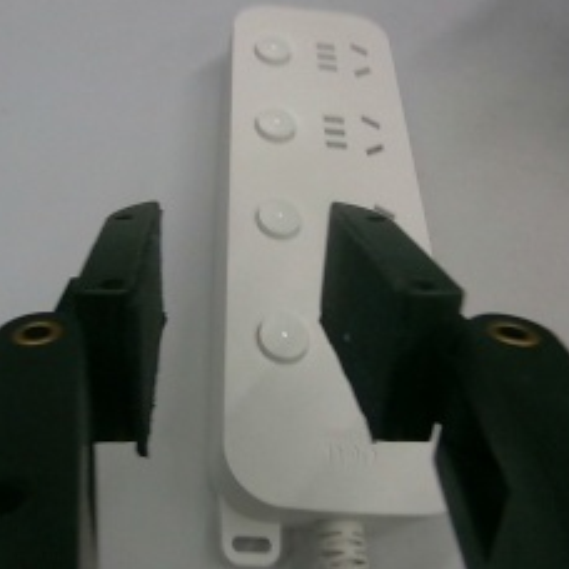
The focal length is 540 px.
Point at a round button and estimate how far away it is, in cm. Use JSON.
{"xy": [283, 328], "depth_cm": 15.9}
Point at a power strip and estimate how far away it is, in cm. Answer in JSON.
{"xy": [318, 136], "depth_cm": 20.1}
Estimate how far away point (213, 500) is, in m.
0.162
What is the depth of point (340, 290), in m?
0.100
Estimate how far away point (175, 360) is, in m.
0.183
